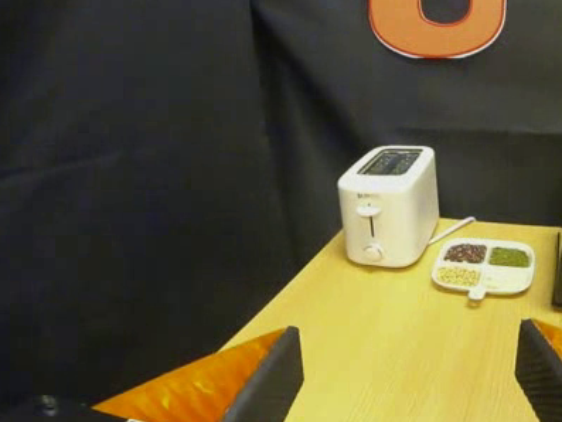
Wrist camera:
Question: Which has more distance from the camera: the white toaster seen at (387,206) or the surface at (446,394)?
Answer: The white toaster seen at (387,206).

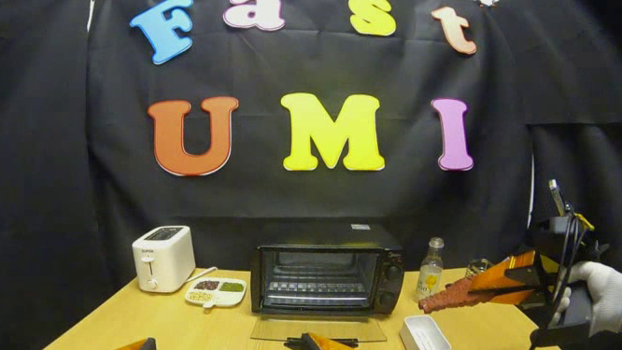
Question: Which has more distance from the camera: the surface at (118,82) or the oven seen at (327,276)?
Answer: The surface at (118,82).

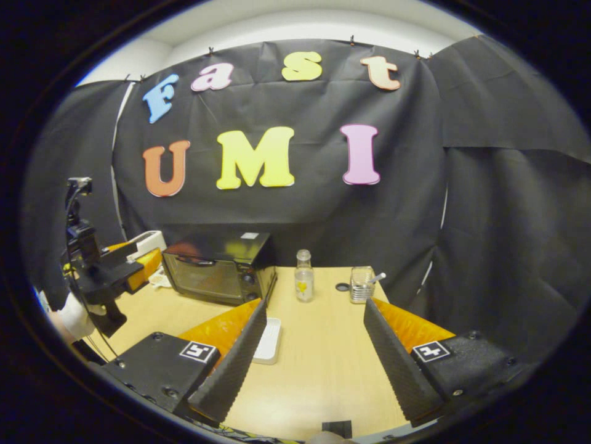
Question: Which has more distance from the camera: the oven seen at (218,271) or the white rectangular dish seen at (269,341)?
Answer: The oven.

